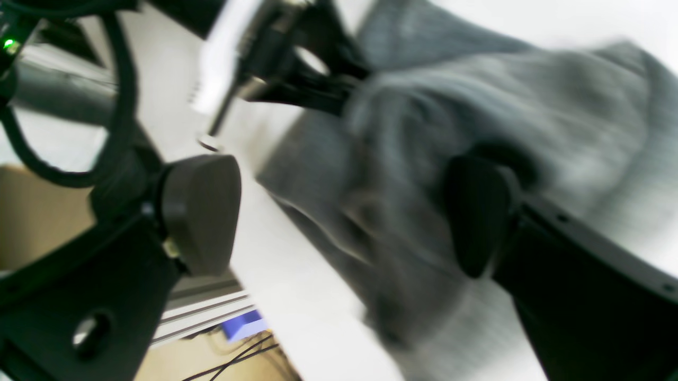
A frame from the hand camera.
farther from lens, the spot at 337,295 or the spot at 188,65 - The spot at 188,65.
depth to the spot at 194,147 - 33.5 centimeters.
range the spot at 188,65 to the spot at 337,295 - 31.7 centimeters.
